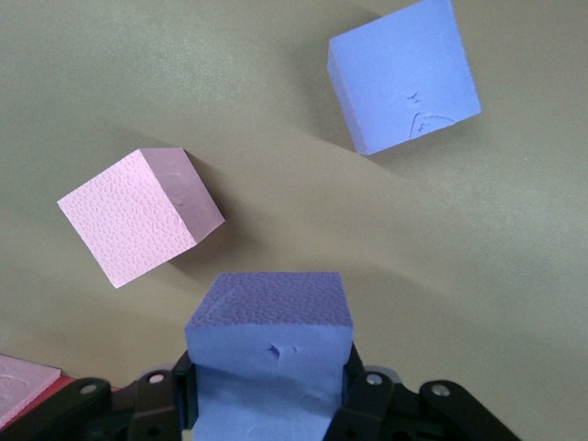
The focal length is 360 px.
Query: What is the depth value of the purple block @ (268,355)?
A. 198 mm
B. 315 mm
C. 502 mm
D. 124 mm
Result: D
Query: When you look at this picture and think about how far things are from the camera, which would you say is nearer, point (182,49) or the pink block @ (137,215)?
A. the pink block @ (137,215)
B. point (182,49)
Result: A
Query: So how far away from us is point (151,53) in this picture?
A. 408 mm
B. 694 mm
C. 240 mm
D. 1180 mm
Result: C
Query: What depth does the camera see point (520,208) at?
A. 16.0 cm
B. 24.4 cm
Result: B
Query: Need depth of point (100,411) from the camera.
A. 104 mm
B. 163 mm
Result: A
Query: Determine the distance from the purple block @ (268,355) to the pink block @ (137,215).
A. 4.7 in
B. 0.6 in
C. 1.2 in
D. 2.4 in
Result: A
